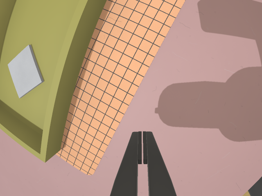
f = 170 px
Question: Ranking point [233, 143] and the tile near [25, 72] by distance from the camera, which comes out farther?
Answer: The tile near [25, 72].

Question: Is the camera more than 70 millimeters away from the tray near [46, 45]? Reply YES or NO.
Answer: YES.

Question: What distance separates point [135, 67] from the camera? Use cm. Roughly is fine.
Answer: 15 centimeters.

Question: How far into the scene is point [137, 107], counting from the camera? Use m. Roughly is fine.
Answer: 0.16 meters.

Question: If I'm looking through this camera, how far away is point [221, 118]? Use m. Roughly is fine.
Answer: 0.15 meters.

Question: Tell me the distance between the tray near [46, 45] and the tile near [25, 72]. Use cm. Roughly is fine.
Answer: 4 centimeters.

